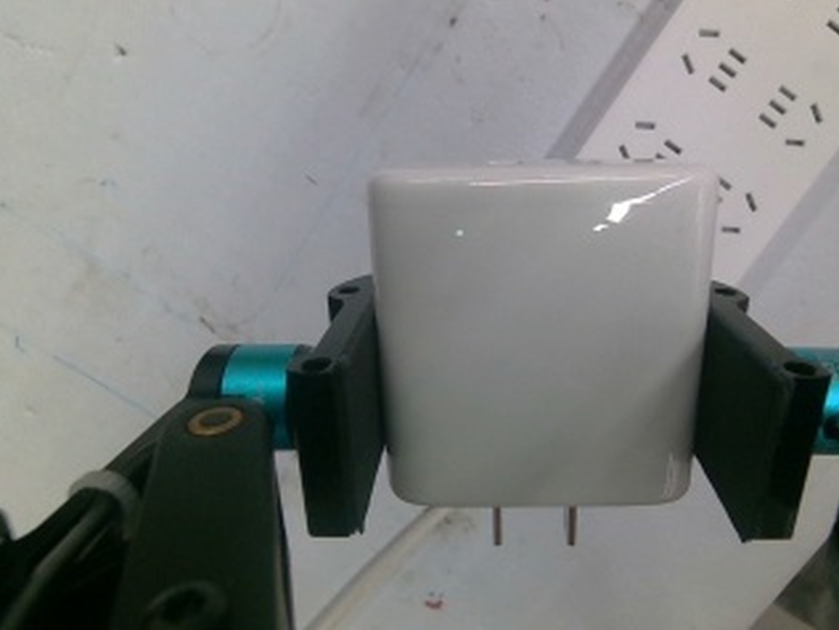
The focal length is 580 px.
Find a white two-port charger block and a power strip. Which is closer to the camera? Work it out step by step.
White two-port charger block: pixel (543, 260), depth ≈ 8.3 cm
Power strip: pixel (766, 70), depth ≈ 22.5 cm
Compare the depths: 8.3 < 22.5
Closer: white two-port charger block
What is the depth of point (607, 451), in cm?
9.2
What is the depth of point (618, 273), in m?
0.084
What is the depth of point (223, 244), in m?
0.267
